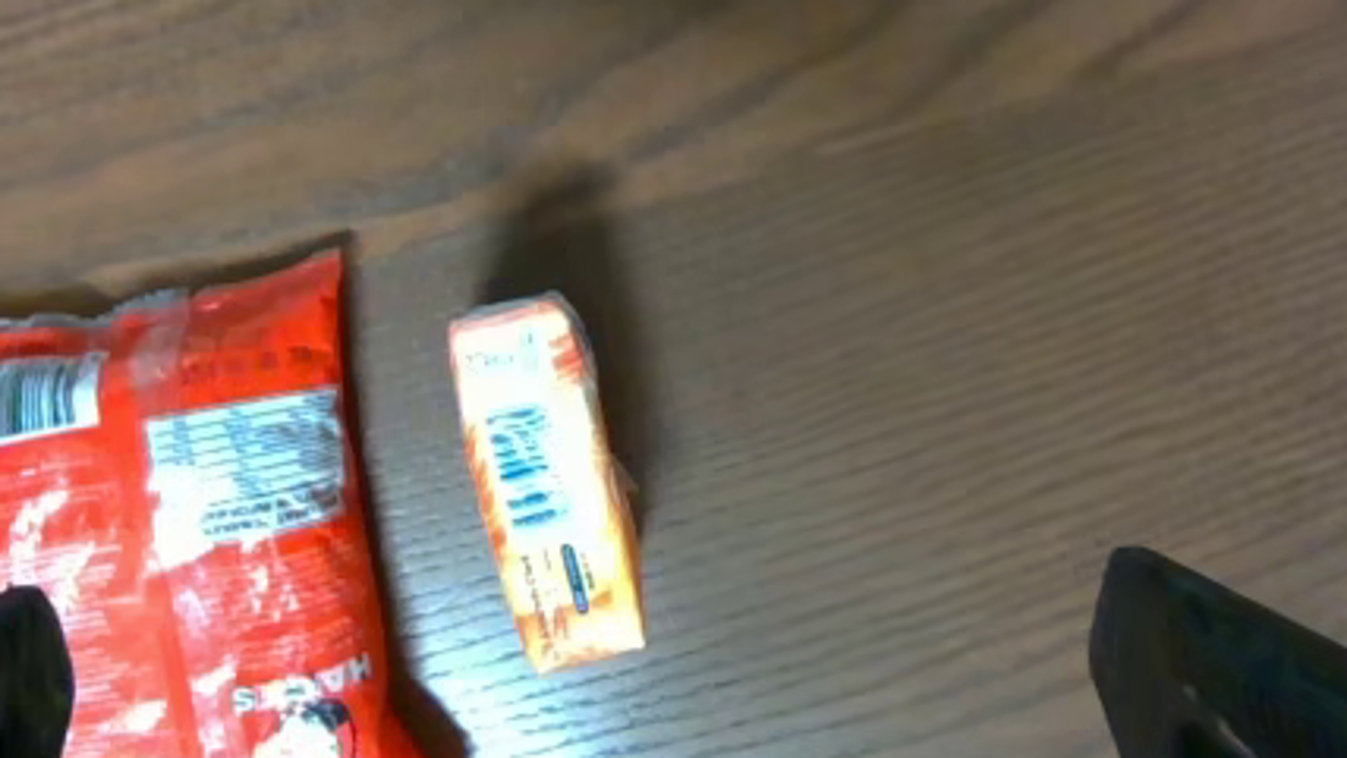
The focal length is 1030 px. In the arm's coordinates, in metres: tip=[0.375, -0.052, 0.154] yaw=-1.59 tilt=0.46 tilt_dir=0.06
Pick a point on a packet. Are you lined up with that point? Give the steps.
Packet: pixel (539, 457)
Where the gripper would land: (576, 474)
Gap right in the image ≈ -0.007 m
Gap up in the image ≈ 0.004 m
Image right, in the arm's axes = (cos(yaw), sin(yaw)) = (cos(-1.59), sin(-1.59)) = (-0.019, -1.000)
Image up, in the arm's axes = (-sin(yaw), cos(yaw)) = (1.000, -0.019)
Move = gap right * image right + gap up * image up = -0.007 * (-0.019, -1.000) + 0.004 * (1.000, -0.019) = (0.004, 0.007) m
Target = tip + move = (0.375, -0.052) + (0.004, 0.007) = (0.379, -0.045) m
Length of the move = sqrt(0.004^2 + 0.007^2) = 0.008 m
Lined up (within 0.02 m)? 0.008 < 0.02, so yes
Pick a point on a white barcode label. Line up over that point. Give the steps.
White barcode label: pixel (14, 401)
Where the gripper would land: (576, 474)
Gap right in the image ≈ -0.130 m
Gap up in the image ≈ 0.012 m
Image right, in the arm's axes = (cos(yaw), sin(yaw)) = (cos(-1.59), sin(-1.59)) = (-0.019, -1.000)
Image up, in the arm's axes = (-sin(yaw), cos(yaw)) = (1.000, -0.019)
Move = gap right * image right + gap up * image up = -0.130 * (-0.019, -1.000) + 0.012 * (1.000, -0.019) = (0.014, 0.130) m
Target = tip + move = (0.375, -0.052) + (0.014, 0.130) = (0.389, 0.078) m
Length of the move = sqrt(0.014^2 + 0.130^2) = 0.131 m
Already lined up (within 0.02 m)? 0.131 >= 0.02, so no
